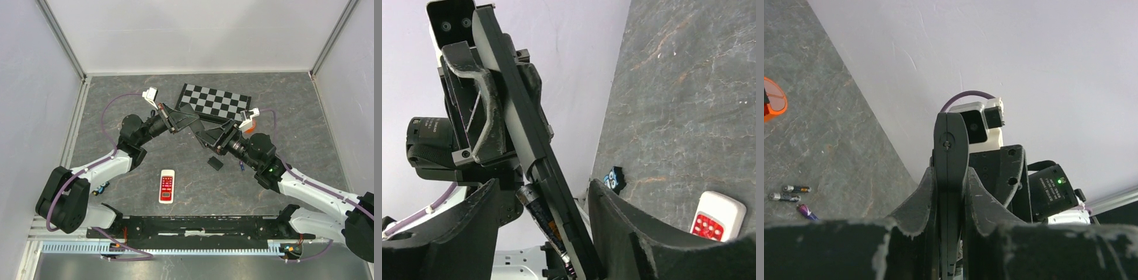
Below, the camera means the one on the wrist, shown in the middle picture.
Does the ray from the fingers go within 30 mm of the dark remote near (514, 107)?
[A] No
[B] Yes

A

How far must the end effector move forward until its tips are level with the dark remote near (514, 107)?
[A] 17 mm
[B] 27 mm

A

